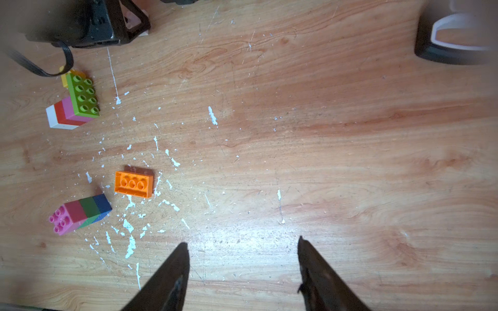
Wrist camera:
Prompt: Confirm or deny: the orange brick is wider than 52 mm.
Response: no

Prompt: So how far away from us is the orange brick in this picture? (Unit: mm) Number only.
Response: 280

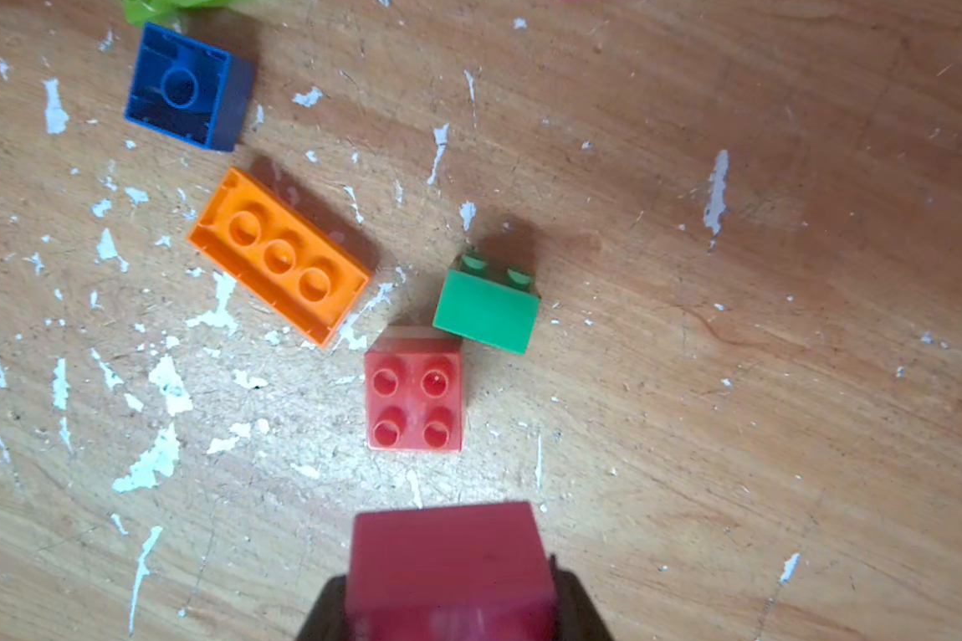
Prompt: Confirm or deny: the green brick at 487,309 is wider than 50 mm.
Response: no

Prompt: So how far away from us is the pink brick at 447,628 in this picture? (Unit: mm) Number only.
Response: 81

